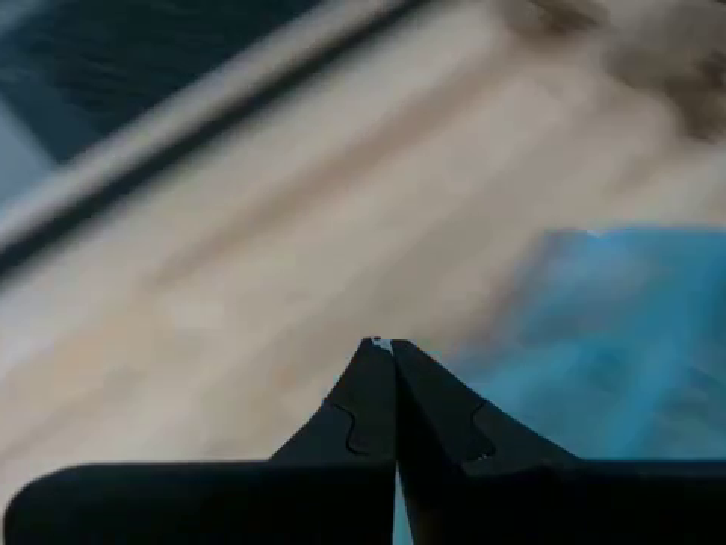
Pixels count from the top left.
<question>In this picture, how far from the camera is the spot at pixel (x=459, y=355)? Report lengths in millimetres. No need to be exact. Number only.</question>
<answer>377</answer>
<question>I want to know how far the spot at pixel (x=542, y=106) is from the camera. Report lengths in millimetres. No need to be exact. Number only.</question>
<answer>412</answer>
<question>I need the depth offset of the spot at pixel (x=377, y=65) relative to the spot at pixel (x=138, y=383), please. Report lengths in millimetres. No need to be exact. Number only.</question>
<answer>57</answer>
